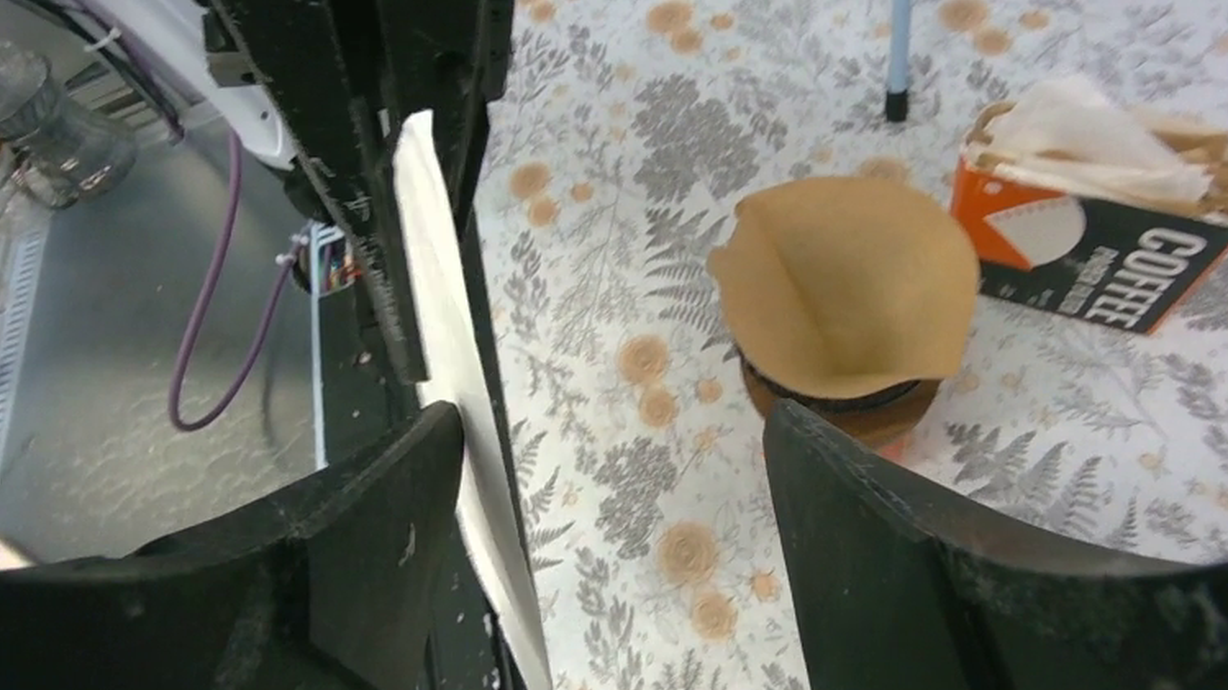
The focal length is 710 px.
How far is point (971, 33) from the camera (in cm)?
59.8
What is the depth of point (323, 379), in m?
0.610
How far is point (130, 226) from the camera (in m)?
0.768
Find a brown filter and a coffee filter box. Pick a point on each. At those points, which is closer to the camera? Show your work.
Brown filter: pixel (843, 267), depth ≈ 33.3 cm
Coffee filter box: pixel (1109, 194), depth ≈ 37.4 cm
Compare the depths: 33.3 < 37.4
Answer: brown filter
